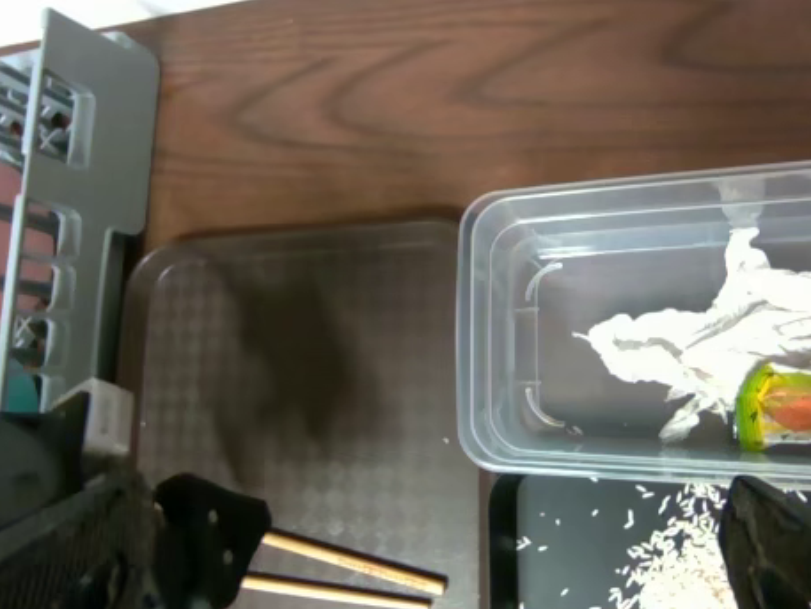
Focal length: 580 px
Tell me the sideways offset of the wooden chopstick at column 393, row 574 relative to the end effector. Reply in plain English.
The TCP must translate sideways to align with the wooden chopstick at column 393, row 574, by 1 inch to the left.
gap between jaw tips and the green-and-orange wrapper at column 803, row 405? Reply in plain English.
The green-and-orange wrapper at column 803, row 405 lies roughly 11 inches from the fingertips.
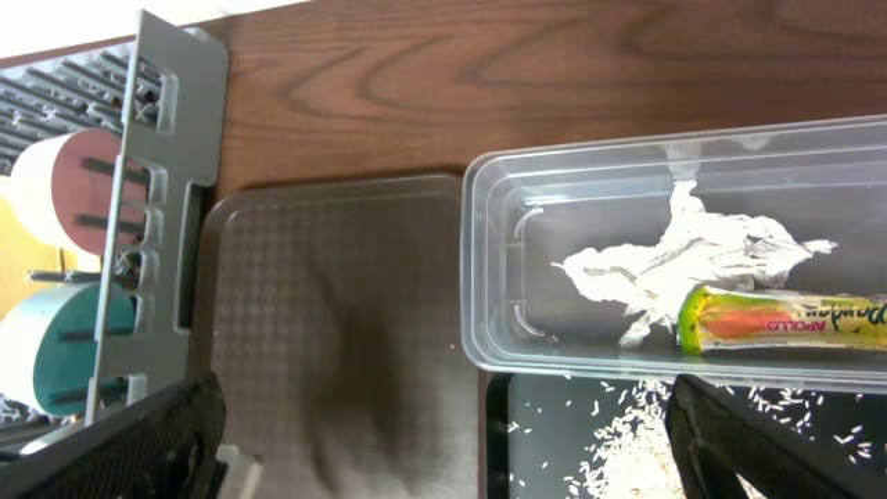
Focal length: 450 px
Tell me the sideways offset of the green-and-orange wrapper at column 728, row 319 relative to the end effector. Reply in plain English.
The TCP must translate sideways to align with the green-and-orange wrapper at column 728, row 319, by 7 inches to the right.
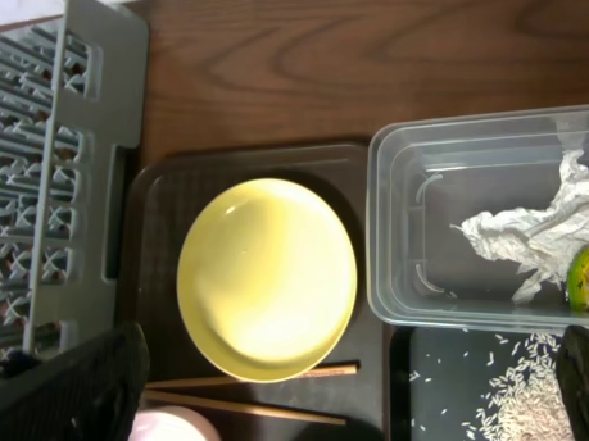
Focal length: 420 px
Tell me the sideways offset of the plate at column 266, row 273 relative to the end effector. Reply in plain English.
The TCP must translate sideways to align with the plate at column 266, row 273, by 3 inches to the left.
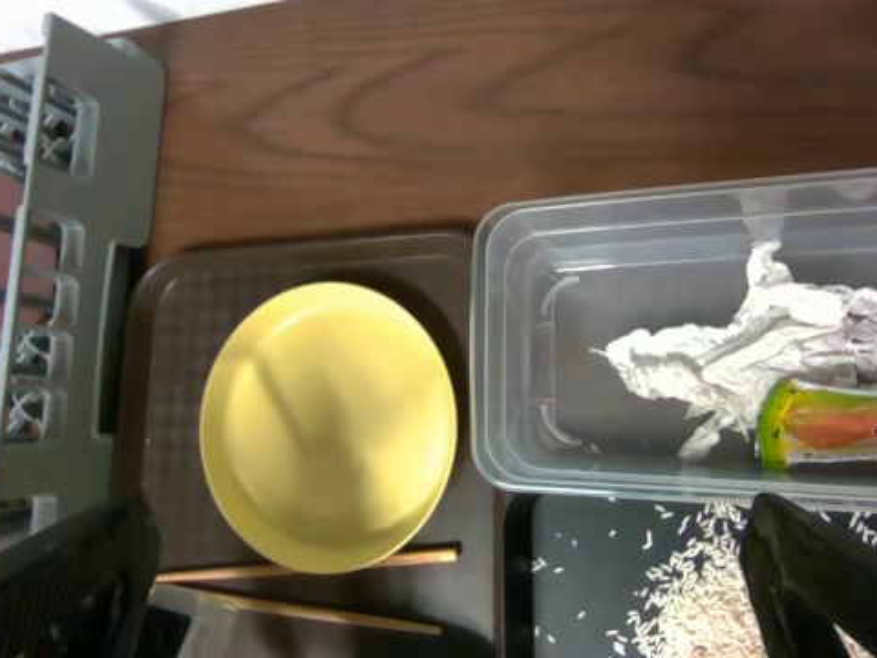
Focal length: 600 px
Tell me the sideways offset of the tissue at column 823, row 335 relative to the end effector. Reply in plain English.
The TCP must translate sideways to align with the tissue at column 823, row 335, by 7 inches to the right.
